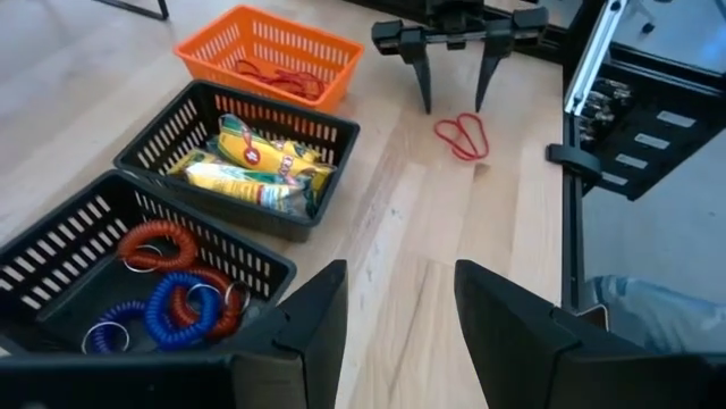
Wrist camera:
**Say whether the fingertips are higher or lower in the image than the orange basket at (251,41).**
lower

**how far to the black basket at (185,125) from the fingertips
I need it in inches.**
11.0 in

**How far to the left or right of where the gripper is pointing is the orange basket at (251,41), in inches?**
5.6 in left

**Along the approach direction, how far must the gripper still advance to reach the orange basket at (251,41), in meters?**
0.361 m

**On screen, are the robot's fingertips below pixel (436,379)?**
no

